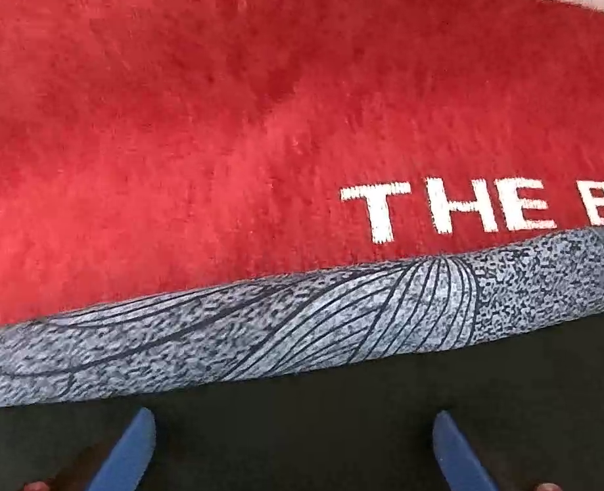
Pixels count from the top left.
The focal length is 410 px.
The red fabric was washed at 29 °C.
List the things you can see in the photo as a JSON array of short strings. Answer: ["red fuzzy fabric with white lettering", "grey patterned strip with dark curved lines", "dark surface", "two blue gripper fingertips"]
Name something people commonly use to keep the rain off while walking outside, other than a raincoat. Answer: People commonly use an umbrella.
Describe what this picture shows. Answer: A gripper's two blue fingertips are in front of a dark surface, with a grey patterned strip and a fuzzy red fabric bearing white letters beyond it.
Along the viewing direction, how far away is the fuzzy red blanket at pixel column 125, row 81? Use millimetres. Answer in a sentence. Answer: It's about 132 mm away.
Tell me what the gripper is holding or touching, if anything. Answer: The gripper doesn't appear to be holding anything, as its fingers are apart with nothing gripped between them.
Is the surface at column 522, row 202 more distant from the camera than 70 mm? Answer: Yes
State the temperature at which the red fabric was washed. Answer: The red fabric was washed at 29 °C.
